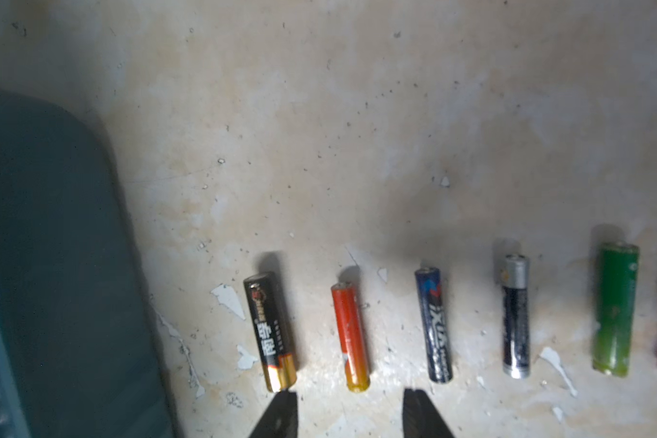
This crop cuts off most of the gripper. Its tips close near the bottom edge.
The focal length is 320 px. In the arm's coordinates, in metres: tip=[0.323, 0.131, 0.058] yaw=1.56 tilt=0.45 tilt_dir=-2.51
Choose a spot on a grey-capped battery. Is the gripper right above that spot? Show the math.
Grey-capped battery: pixel (514, 277)
Where the gripper would land: (378, 337)
Gap right in the image ~ 0.050 m
Gap up in the image ~ 0.032 m
Image right, in the arm's axes = (cos(yaw), sin(yaw)) = (cos(1.56), sin(1.56)) = (0.011, 1.000)
Image up, in the arm's axes = (-sin(yaw), cos(yaw)) = (-1.000, 0.011)
Move = gap right * image right + gap up * image up = 0.050 * (0.011, 1.000) + 0.032 * (-1.000, 0.011) = (-0.031, 0.050) m
Target = tip + move = (0.323, 0.131) + (-0.031, 0.050) = (0.292, 0.181) m
Length of the move = sqrt((-0.031)**2 + 0.050**2) = 0.059 m
Lined up (within 0.02 m)? 0.059 >= 0.02, so no
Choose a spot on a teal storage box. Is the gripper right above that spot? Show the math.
Teal storage box: pixel (19, 414)
Where the gripper would land: (378, 337)
Gap right in the image ~ -0.108 m
Gap up in the image ~ -0.008 m
Image right, in the arm's axes = (cos(yaw), sin(yaw)) = (cos(1.56), sin(1.56)) = (0.011, 1.000)
Image up, in the arm's axes = (-sin(yaw), cos(yaw)) = (-1.000, 0.011)
Move = gap right * image right + gap up * image up = -0.108 * (0.011, 1.000) + (-0.008) * (-1.000, 0.011) = (0.007, -0.108) m
Target = tip + move = (0.323, 0.131) + (0.007, -0.108) = (0.330, 0.023) m
Length of the move = sqrt(0.007**2 + (-0.108)**2) = 0.108 m
Lined up (within 0.02 m)? 0.108 >= 0.02, so no
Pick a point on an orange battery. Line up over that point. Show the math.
Orange battery: pixel (343, 289)
Where the gripper would land: (378, 337)
Gap right in the image ~ -0.013 m
Gap up in the image ~ 0.022 m
Image right, in the arm's axes = (cos(yaw), sin(yaw)) = (cos(1.56), sin(1.56)) = (0.011, 1.000)
Image up, in the arm's axes = (-sin(yaw), cos(yaw)) = (-1.000, 0.011)
Move = gap right * image right + gap up * image up = -0.013 * (0.011, 1.000) + 0.022 * (-1.000, 0.011) = (-0.022, -0.013) m
Target = tip + move = (0.323, 0.131) + (-0.022, -0.013) = (0.301, 0.118) m
Length of the move = sqrt((-0.022)**2 + (-0.013)**2) = 0.026 m
Already lined up (within 0.02 m)? 0.026 >= 0.02, so no
